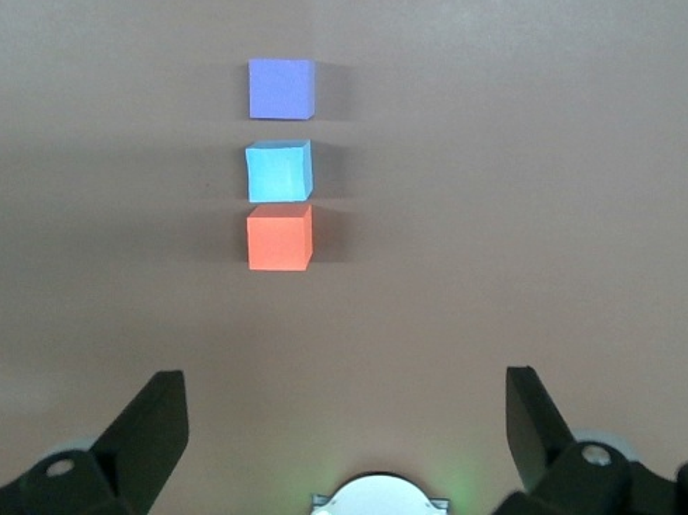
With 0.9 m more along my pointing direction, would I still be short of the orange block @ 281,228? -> no
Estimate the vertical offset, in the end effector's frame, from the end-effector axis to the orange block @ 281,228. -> down: 0.042 m
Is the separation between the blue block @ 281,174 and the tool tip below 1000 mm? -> yes
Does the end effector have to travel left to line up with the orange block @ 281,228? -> yes
